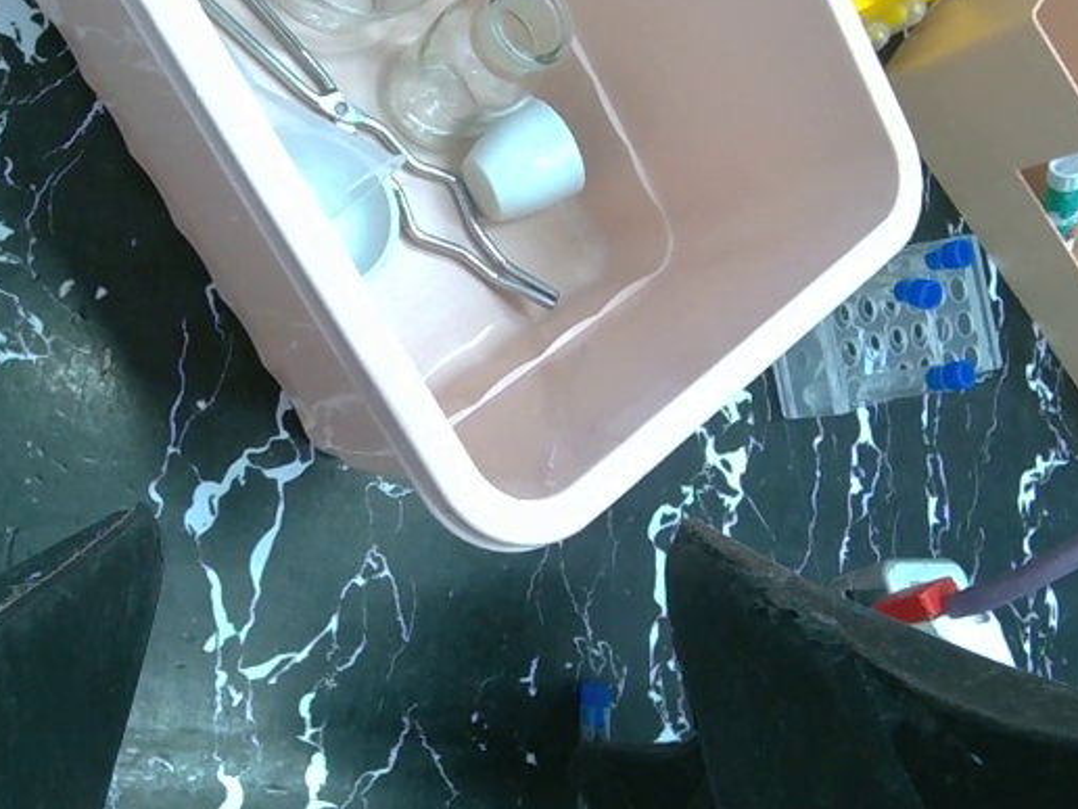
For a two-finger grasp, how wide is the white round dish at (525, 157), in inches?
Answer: 1.8in
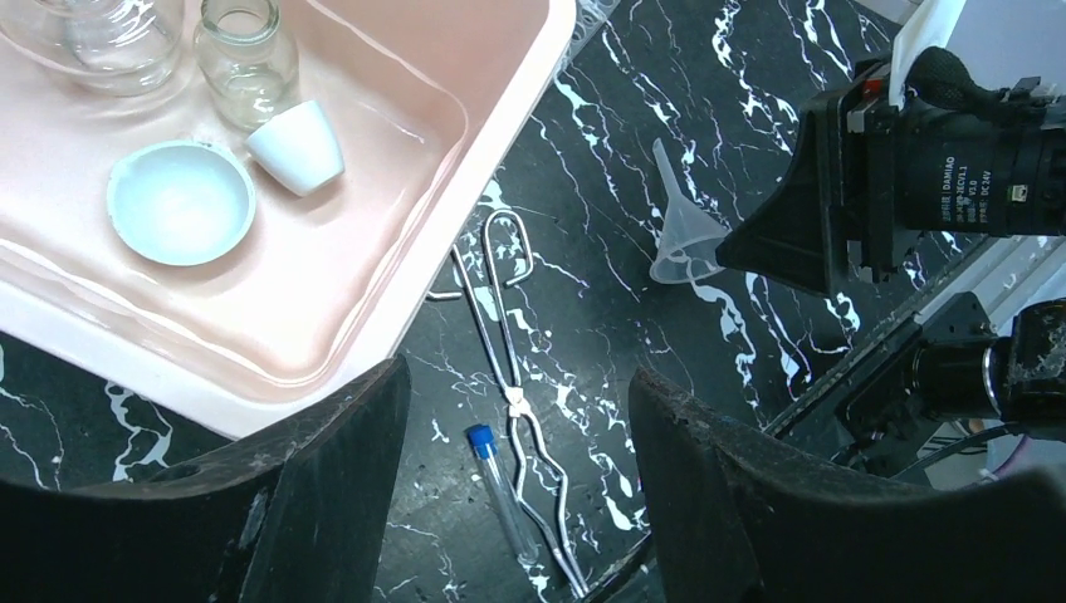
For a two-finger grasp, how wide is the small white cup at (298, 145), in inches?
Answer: 1.6in
